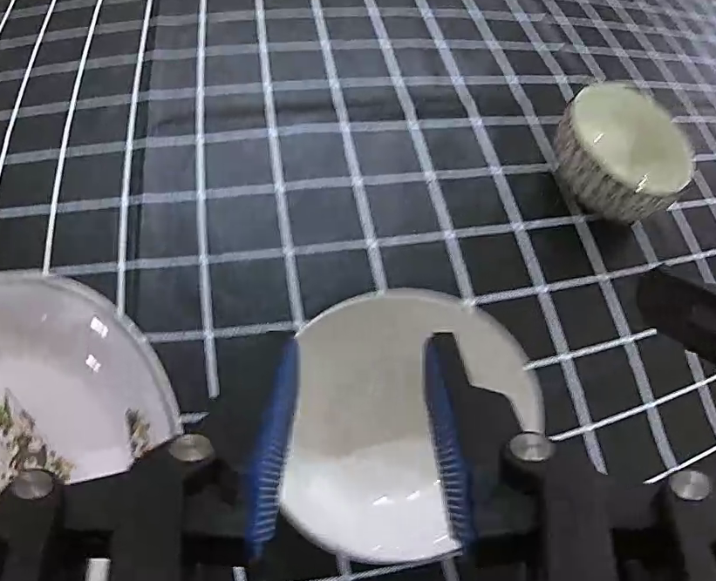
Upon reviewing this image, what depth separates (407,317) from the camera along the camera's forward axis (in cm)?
21.4

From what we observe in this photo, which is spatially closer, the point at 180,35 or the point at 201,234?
the point at 201,234

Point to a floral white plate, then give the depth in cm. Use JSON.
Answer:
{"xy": [2, 405], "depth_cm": 21.9}

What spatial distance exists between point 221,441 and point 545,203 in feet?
1.022

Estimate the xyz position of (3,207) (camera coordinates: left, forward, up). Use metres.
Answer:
(0.229, 0.288, 0.045)

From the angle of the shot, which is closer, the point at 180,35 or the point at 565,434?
the point at 565,434

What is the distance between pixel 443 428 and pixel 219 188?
25.7 cm

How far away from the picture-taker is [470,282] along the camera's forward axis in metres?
0.311

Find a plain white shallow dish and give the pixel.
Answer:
[358, 388]

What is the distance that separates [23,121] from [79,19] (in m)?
0.122

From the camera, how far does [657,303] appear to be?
0.132 m

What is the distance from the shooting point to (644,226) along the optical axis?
0.348m

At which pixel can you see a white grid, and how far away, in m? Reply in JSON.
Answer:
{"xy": [262, 144], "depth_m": 0.335}

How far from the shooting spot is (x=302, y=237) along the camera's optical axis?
0.310 m

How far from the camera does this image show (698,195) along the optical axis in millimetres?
372

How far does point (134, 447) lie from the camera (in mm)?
218

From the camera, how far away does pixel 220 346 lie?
275 millimetres

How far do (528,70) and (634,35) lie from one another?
0.585 ft

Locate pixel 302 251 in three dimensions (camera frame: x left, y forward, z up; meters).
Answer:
(0.032, 0.306, 0.022)

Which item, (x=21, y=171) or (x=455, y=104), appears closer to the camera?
(x=21, y=171)
